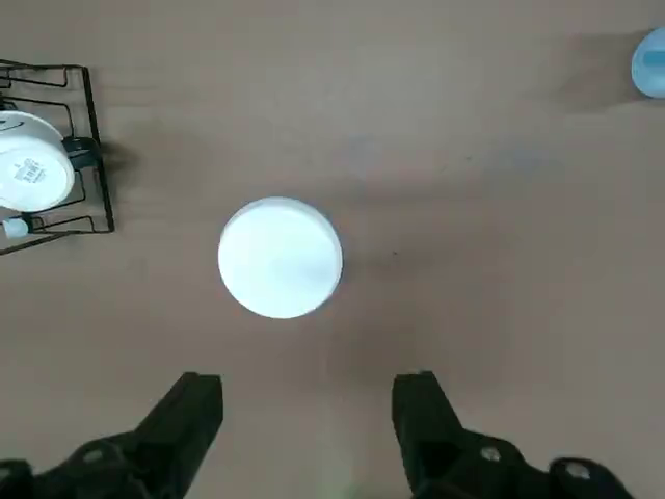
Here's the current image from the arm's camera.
point (133, 235) depth (from camera): 59.6 cm
camera range to point (12, 199): 43.5 cm
point (19, 81) depth (from camera): 54.3 cm
